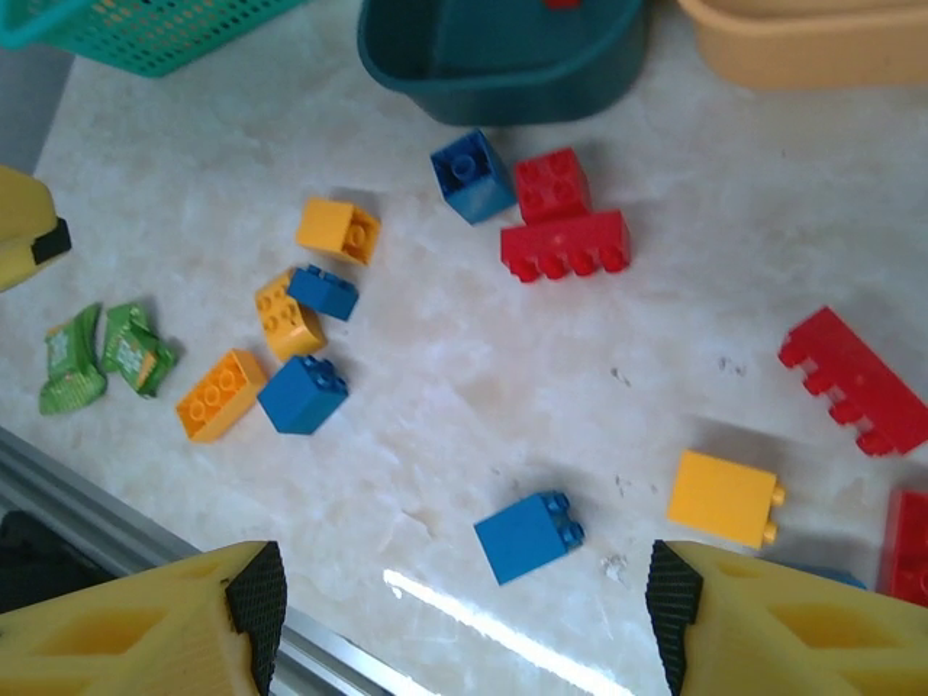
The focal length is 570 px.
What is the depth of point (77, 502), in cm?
45.8
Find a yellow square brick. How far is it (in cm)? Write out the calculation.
Position in the image: (340, 231)
Edges: (303, 217), (376, 241)
Apparent size = sqrt((376 - 303)^2 + (241 - 217)^2) = 77 px
True size ≈ 4.8 cm
Depth = focal length * true size / apparent size = 570 * 4.8 / 77 = 35.5 cm
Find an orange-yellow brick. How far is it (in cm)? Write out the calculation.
Position in the image: (722, 499)
Edges: (717, 536), (737, 464)
Apparent size = sqrt((737 - 717)^2 + (536 - 464)^2) = 75 px
True size ≈ 3.1 cm
Depth = focal length * true size / apparent size = 570 * 3.1 / 75 = 23.6 cm
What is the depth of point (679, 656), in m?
0.082
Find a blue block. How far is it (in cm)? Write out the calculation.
Position in the image: (532, 532)
Edges: (486, 556), (568, 515)
Apparent size = sqrt((568 - 486)^2 + (556 - 515)^2) = 92 px
True size ≈ 4.5 cm
Depth = focal length * true size / apparent size = 570 * 4.5 / 92 = 27.9 cm
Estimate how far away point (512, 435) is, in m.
0.317
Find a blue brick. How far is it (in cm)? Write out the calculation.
Position in the image: (308, 390)
Edges: (272, 424), (331, 366)
Apparent size = sqrt((331 - 272)^2 + (424 - 366)^2) = 83 px
True size ≈ 5.0 cm
Depth = focal length * true size / apparent size = 570 * 5.0 / 83 = 34.3 cm
